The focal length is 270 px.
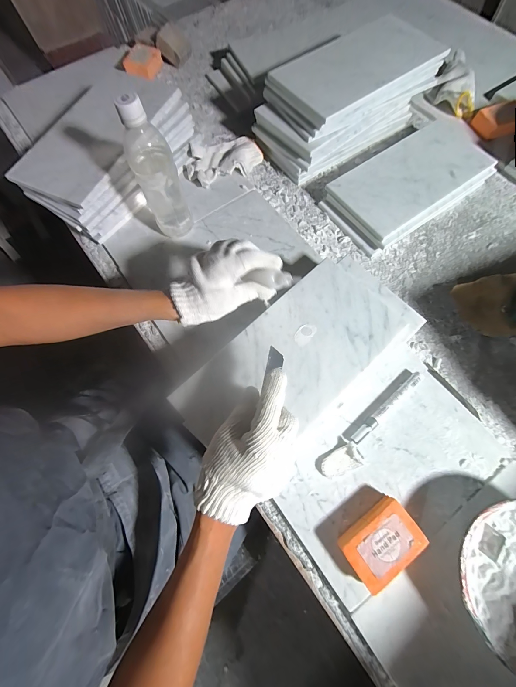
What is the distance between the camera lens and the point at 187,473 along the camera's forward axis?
0.432 metres

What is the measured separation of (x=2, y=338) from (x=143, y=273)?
24.5cm

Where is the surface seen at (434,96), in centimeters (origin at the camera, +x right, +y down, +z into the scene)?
(41.4, -57.9, 64.2)

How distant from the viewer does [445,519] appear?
365 millimetres

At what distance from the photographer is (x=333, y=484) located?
1.240 feet

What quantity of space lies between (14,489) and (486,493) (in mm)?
524

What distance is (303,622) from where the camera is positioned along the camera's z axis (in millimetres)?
994

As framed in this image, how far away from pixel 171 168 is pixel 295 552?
577 millimetres

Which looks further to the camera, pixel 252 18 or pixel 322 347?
pixel 252 18

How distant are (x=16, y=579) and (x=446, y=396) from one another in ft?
1.635

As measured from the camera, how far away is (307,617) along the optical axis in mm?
1000

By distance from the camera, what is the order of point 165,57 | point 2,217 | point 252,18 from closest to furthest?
point 165,57 → point 252,18 → point 2,217

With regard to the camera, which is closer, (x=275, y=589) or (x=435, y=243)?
(x=435, y=243)

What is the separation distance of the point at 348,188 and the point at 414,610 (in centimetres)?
64.2

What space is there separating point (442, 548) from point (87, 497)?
42.1cm

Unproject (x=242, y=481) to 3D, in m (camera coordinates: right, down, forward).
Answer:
(-0.015, 0.130, 0.260)

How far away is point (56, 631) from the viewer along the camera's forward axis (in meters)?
0.162

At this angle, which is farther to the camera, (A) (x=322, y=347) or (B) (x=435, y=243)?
(B) (x=435, y=243)

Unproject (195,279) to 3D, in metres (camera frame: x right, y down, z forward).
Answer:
(-0.074, -0.076, 0.327)

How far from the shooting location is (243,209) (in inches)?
20.73

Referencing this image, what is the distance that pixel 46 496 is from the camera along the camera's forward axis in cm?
20.3

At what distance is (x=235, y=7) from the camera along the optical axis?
32.25 inches

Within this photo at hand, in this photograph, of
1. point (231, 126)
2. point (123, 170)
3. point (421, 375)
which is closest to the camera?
point (421, 375)
